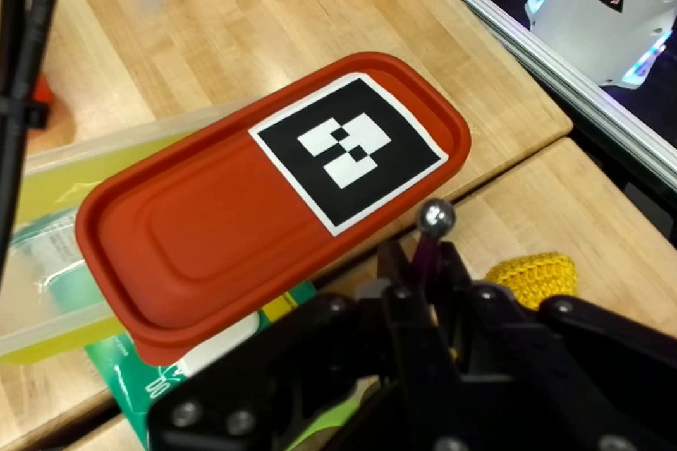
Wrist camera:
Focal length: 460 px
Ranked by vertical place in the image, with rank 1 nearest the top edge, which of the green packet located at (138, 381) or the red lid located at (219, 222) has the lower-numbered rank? The red lid.
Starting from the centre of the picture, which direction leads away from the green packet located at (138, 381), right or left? Right.
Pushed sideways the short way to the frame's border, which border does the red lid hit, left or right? Left.
